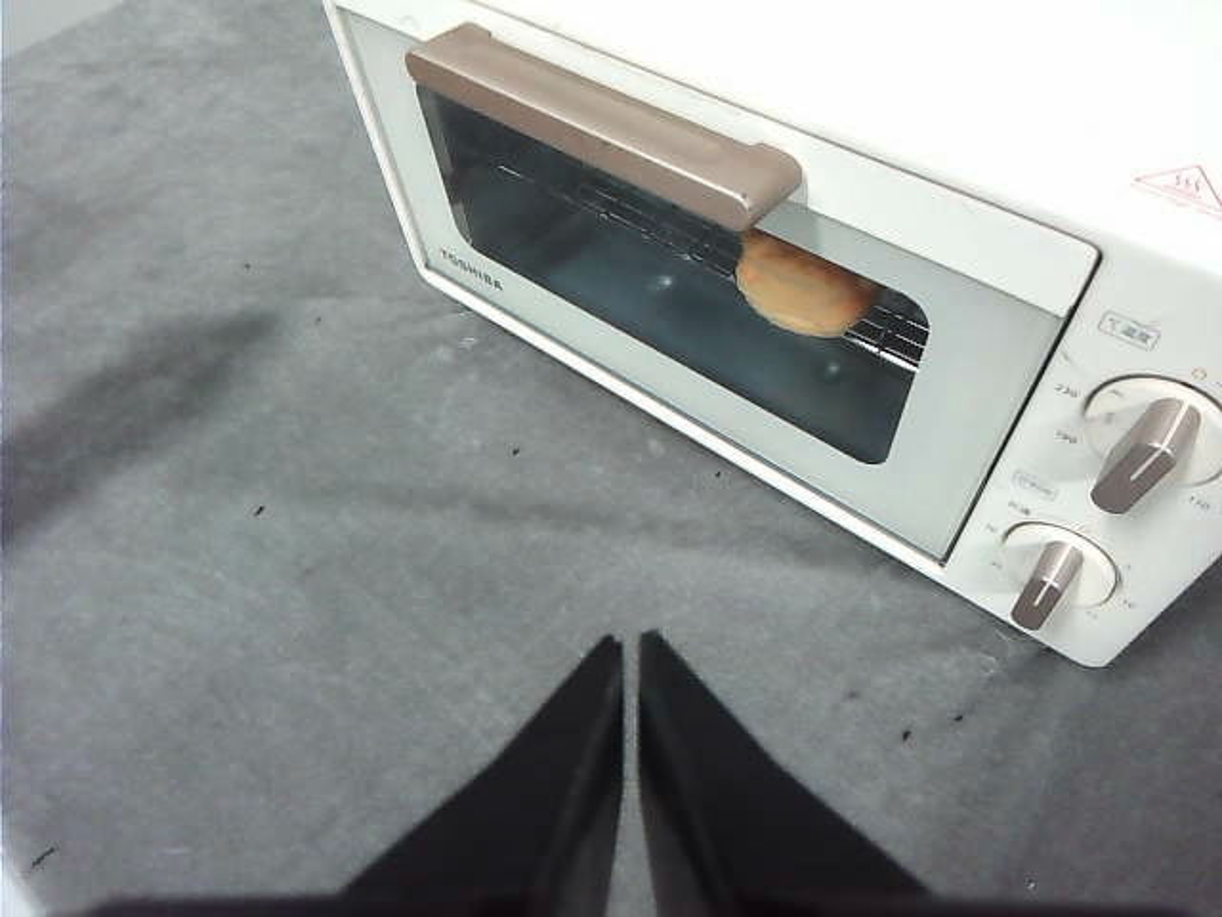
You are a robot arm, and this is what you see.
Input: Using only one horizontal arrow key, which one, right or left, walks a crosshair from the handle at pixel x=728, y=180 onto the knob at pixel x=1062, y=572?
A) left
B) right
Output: B)
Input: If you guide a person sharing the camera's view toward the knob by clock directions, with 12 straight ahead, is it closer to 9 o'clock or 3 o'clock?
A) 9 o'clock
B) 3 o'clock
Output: B)
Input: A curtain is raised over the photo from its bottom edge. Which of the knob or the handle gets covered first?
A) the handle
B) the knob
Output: B)
